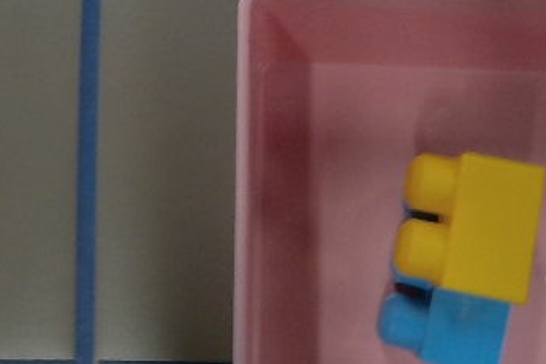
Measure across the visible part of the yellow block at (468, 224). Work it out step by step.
Physical size ≈ 5.9 cm
Edge pixels: (459, 290), (479, 156)
Apparent size = √((479 − 459)² + (290 − 156)²) = 135 px
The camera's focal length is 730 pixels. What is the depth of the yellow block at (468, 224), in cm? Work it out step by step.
Depth = focal length × physical size ÷ apparent size = 730 × 5.9 ÷ 135 = 31.9 cm
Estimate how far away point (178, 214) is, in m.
0.377
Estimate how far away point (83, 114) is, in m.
0.379
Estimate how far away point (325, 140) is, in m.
0.381
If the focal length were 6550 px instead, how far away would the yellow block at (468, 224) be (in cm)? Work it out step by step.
Depth = focal length × physical size ÷ apparent size = 6550 × 5.9 ÷ 135 = 286.3 cm
